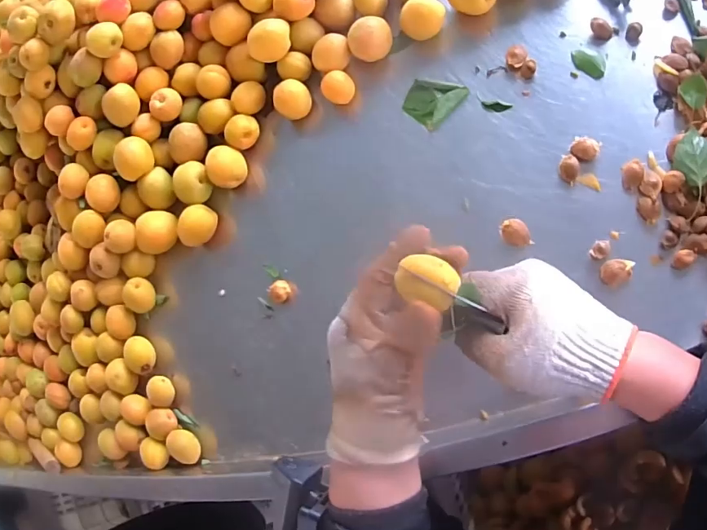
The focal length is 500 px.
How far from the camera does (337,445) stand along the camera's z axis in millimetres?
303

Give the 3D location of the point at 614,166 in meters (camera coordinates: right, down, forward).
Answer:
(0.228, -0.082, 0.391)

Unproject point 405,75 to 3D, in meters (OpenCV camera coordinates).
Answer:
(0.049, -0.188, 0.471)

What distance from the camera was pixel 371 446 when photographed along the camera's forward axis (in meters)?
0.289

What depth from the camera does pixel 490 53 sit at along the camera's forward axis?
443mm

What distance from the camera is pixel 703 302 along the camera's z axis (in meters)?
0.355

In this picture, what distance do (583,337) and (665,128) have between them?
9.95 inches

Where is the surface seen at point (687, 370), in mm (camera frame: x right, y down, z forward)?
(198, 72, 251)

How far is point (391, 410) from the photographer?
279 millimetres

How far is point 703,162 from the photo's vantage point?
0.350 m

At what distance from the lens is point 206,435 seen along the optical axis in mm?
512

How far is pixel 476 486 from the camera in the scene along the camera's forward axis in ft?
2.115

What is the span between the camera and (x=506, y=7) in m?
0.442
